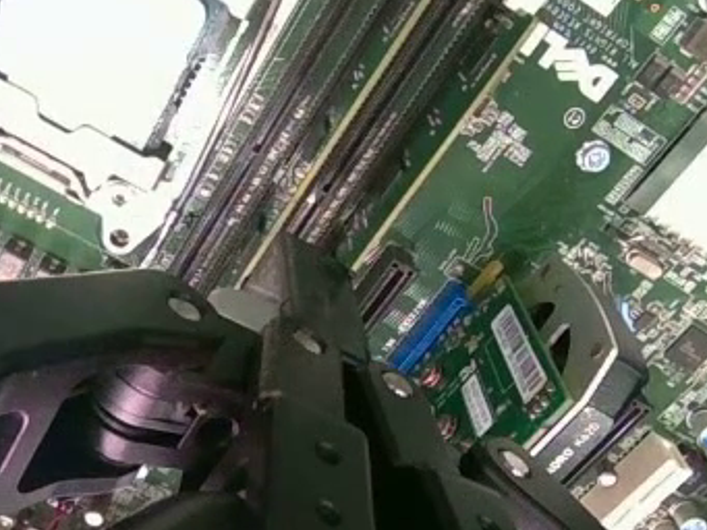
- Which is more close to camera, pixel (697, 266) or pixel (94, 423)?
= pixel (94, 423)
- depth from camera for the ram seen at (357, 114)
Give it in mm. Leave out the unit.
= 207
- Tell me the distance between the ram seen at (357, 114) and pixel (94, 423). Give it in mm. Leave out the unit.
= 121
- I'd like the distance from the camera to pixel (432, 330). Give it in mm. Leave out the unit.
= 227
